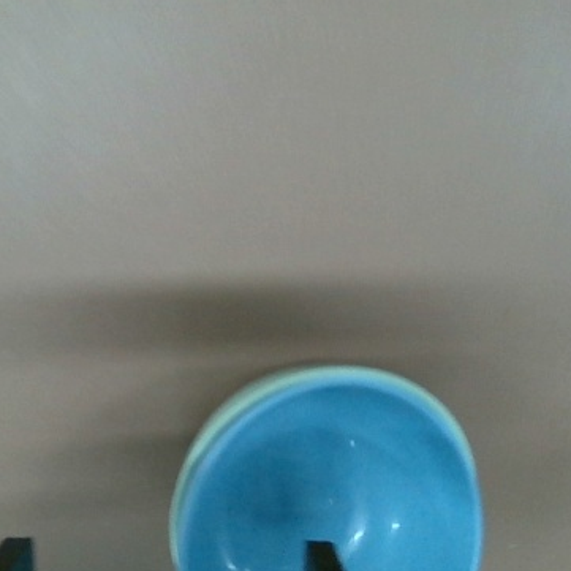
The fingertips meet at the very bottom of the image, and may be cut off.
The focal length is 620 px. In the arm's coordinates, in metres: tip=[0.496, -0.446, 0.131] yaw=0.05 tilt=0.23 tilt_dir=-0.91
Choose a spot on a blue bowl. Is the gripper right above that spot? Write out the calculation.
Blue bowl: pixel (329, 502)
Where the gripper would land: (147, 387)
Gap right in the image ~ 0.082 m
Gap up in the image ~ -0.053 m
Image right, in the arm's axes = (cos(yaw), sin(yaw)) = (cos(0.05), sin(0.05)) = (0.999, 0.050)
Image up, in the arm's axes = (-sin(yaw), cos(yaw)) = (-0.050, 0.999)
Move = gap right * image right + gap up * image up = 0.082 * (0.999, 0.050) + (-0.053) * (-0.050, 0.999) = (0.085, -0.049) m
New position = tip + move = (0.496, -0.446) + (0.085, -0.049) = (0.581, -0.495) m
Length of the move = sqrt(0.085**2 + (-0.049)**2) = 0.098 m
Lined up (within 0.02 m)? 0.098 >= 0.02, so no
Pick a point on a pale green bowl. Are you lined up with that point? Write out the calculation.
Pale green bowl: pixel (184, 478)
Where the gripper would land: (147, 387)
Gap right in the image ~ 0.012 m
Gap up in the image ~ -0.024 m
Image right, in the arm's axes = (cos(yaw), sin(yaw)) = (cos(0.05), sin(0.05)) = (0.999, 0.050)
Image up, in the arm's axes = (-sin(yaw), cos(yaw)) = (-0.050, 0.999)
Move = gap right * image right + gap up * image up = 0.012 * (0.999, 0.050) + (-0.024) * (-0.050, 0.999) = (0.013, -0.023) m
New position = tip + move = (0.496, -0.446) + (0.013, -0.023) = (0.509, -0.469) m
Length of the move = sqrt(0.013**2 + (-0.023)**2) = 0.026 m
Lined up (within 0.02 m)? 0.026 >= 0.02, so no
